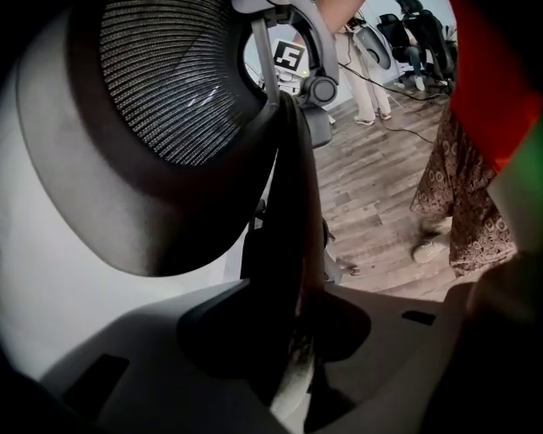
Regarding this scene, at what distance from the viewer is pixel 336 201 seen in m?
1.056

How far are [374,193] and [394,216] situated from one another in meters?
0.244

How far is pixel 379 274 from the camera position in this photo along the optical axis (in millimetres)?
638

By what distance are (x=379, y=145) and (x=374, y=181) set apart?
0.462m

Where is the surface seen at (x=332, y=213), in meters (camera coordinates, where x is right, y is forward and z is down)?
(0.512, 1.044, -0.034)

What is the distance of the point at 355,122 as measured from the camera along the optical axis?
127.1 cm

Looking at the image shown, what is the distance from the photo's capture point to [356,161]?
1.073 meters

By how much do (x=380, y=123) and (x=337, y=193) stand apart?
1056 mm

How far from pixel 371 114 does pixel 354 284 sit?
68.07 inches

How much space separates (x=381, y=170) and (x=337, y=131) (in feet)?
2.947

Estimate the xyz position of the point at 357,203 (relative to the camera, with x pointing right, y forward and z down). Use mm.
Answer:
(681, 926, -108)

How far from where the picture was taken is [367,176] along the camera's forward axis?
3.107 feet

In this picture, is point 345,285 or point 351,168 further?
point 351,168

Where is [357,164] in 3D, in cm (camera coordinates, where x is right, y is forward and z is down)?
(80.9, 105.8, -49.9)

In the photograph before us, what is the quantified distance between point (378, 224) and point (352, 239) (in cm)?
21.4

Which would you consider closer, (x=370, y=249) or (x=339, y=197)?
(x=370, y=249)

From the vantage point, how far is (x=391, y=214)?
72.2 cm

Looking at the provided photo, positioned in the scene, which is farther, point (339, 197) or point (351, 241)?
point (339, 197)

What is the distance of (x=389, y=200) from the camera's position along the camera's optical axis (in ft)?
2.503

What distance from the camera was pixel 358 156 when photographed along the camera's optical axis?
3.551 ft

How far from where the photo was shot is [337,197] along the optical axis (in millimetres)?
1069
